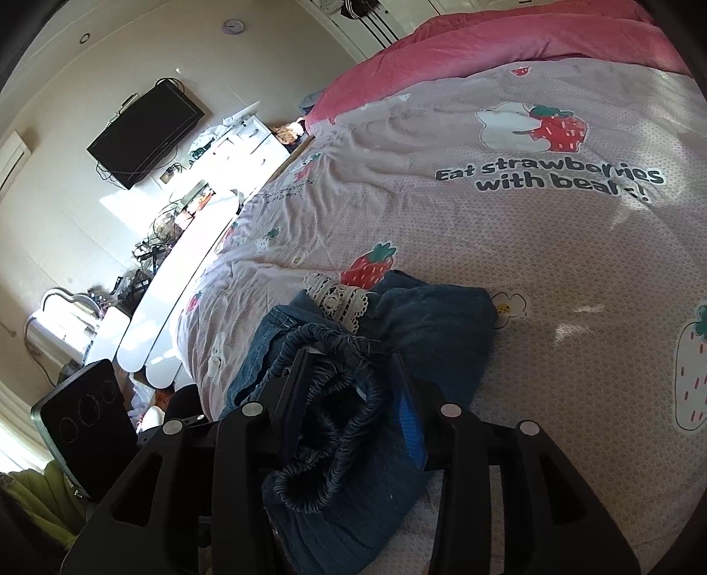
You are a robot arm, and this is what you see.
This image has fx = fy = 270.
Input: Between the surface at (422, 137) and the surface at (347, 480), what's the distance? Measure in centimetres.
Output: The distance from the surface at (422, 137) to the surface at (347, 480) is 42.9 cm.
Input: How do the surface at (154, 349) and the surface at (422, 137) compare, which is closer to the camera?
Output: Of the surface at (154, 349) and the surface at (422, 137), the shallower in depth is the surface at (422, 137).
Input: What's the distance from my viewpoint to the surface at (402, 339)? Measure in centimetres.
Output: From the viewpoint of this photo, the surface at (402, 339) is 14.8 cm away.
Input: Which is nearer to us in this shot, the surface at (534, 230) or the surface at (388, 381)?
Output: Between the surface at (534, 230) and the surface at (388, 381), the one that comes first in depth is the surface at (388, 381).
Input: Work out which of the surface at (347, 480) and the surface at (449, 440) is closer to the camera.
Output: Of the surface at (449, 440) and the surface at (347, 480), the one nearer the lens is the surface at (449, 440).
